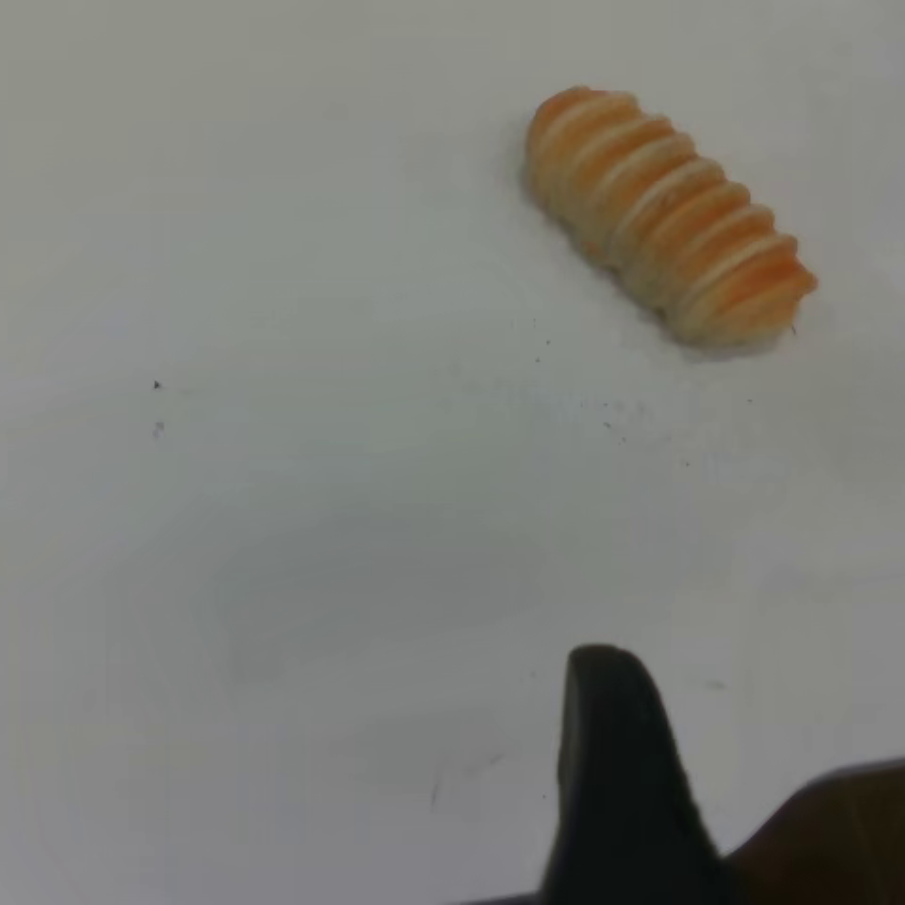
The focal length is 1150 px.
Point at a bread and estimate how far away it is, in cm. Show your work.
Position in the image: (670, 219)
Opposite edges: (539, 109), (785, 330)
Size in the image = √((785 - 539)² + (330 - 109)²) = 331 px
Physical size ≈ 14.6 cm
Depth = focal length · physical size / size in the image = 1150 · 14.6 / 331 = 50.7 cm
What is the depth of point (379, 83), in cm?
56.9
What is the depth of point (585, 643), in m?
0.43
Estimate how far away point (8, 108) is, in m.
0.57
